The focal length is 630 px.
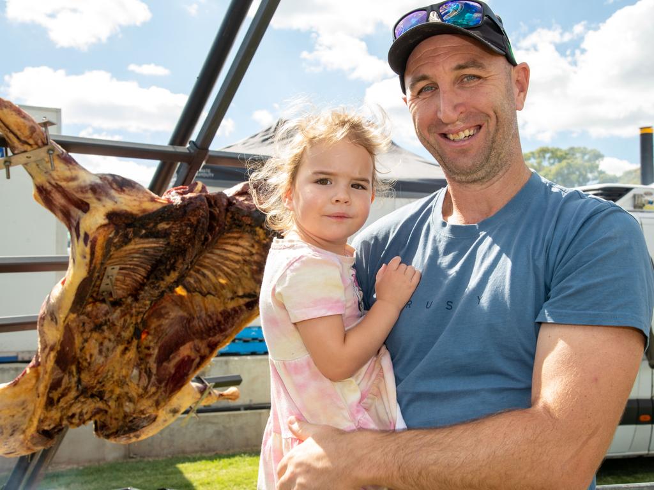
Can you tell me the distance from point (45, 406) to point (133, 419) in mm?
425

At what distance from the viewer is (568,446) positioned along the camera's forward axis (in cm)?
143

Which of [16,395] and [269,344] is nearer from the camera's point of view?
[269,344]

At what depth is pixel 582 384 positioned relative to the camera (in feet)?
4.72

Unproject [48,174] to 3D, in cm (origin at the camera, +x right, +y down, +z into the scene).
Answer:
(-95, -24, 215)

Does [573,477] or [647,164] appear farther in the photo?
[647,164]

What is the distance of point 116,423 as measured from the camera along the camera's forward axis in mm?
2783

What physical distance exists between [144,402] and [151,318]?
1.28 feet

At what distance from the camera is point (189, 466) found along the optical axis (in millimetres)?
7008

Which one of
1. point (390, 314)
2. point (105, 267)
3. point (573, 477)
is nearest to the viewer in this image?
point (573, 477)

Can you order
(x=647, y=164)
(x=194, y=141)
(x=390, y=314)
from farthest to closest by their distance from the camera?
(x=647, y=164)
(x=194, y=141)
(x=390, y=314)

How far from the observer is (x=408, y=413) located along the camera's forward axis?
1.76 metres

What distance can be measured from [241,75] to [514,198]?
1.33 m

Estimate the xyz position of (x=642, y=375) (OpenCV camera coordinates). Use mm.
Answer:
(3104, 1284, 6199)

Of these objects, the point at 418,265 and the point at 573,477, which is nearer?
the point at 573,477

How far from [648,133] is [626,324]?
12483 millimetres

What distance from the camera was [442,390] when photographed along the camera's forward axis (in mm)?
1696

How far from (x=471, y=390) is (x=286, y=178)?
88 centimetres

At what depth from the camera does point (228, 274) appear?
272 centimetres

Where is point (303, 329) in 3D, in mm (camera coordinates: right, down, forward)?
(-67, 236, 1762)

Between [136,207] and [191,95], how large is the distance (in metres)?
0.66

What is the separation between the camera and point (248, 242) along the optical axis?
2.59 meters

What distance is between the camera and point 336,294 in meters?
1.79
